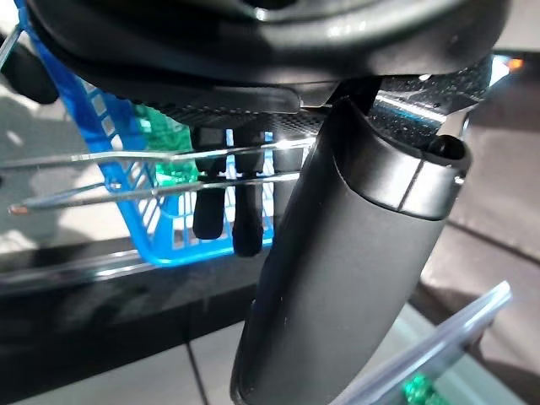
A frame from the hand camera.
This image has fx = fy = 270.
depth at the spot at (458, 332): 0.552 m
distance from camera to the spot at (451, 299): 0.967 m
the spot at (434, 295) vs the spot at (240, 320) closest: the spot at (240, 320)
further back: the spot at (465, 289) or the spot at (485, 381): the spot at (465, 289)
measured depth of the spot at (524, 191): 0.760 m
